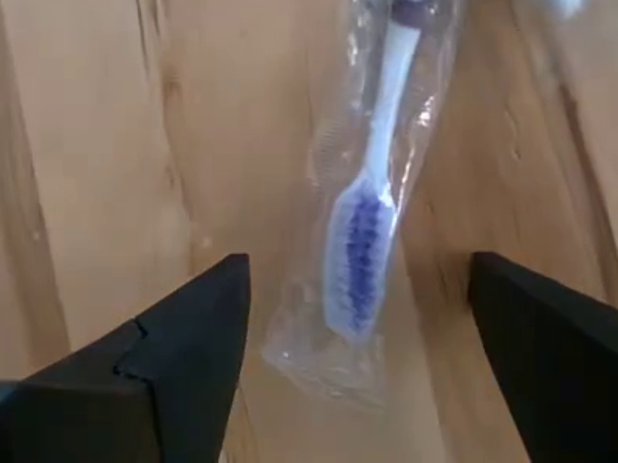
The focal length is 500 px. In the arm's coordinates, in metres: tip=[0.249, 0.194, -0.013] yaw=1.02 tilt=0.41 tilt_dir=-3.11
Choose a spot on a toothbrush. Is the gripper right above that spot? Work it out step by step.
Toothbrush: pixel (364, 209)
Where the gripper would land: (369, 268)
Offset right in the image ≈ 0.000 m
Offset up in the image ≈ 0.013 m
Image right, in the arm's axes = (cos(yaw), sin(yaw)) = (cos(1.02), sin(1.02)) = (0.523, 0.852)
Image up, in the arm's axes = (-sin(yaw), cos(yaw)) = (-0.852, 0.523)
Move = offset right × image right + offset up × image up = 0.000 × (0.523, 0.852) + 0.013 × (-0.852, 0.523) = (-0.011, 0.007) m
Goal = tip + move = (0.249, 0.194) + (-0.011, 0.007) = (0.238, 0.201) m
Length of the move = √((-0.011)² + 0.007²) = 0.013 m
Lined up (within 0.02 m)? 0.013 < 0.02, so yes
